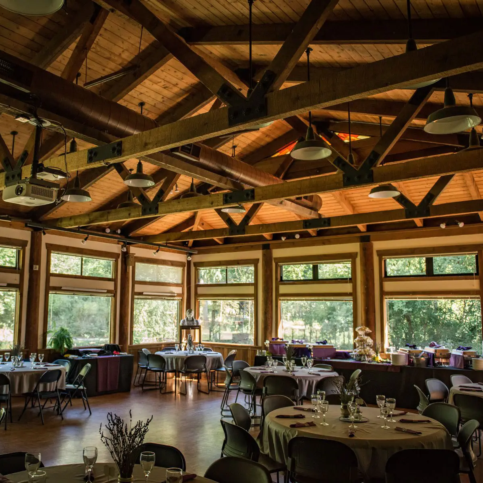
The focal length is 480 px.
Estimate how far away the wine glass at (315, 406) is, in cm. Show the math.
Edge pixels: (315, 394), (315, 418)
Real span ≈ 23.2 cm
Apparent span = 418 − 394 = 24 px
Distance = focal length × real span / apparent span = 480 × 23.2 / 24 = 464.0 cm
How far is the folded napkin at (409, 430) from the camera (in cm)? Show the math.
Edge pixels: (394, 428), (421, 433)
Real span ≈ 24.0 cm
Apparent span = √((421 − 394)² + (433 − 428)²) = 27 px
Distance = focal length × real span / apparent span = 480 × 24.0 / 27 = 426.7 cm
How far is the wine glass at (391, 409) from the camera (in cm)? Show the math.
Edge pixels: (390, 397), (389, 421)
Real span ≈ 23.0 cm
Apparent span = √((390 − 389)² + (421 − 397)²) = 24 px
Distance = focal length × real span / apparent span = 480 × 23.0 / 24 = 460.0 cm
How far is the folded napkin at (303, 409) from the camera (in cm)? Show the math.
Edge pixels: (293, 407), (316, 411)
Real span ≈ 25.2 cm
Apparent span = √((316 − 293)² + (411 − 407)²) = 23 px
Distance = focal length × real span / apparent span = 480 × 25.2 / 23 = 525.9 cm
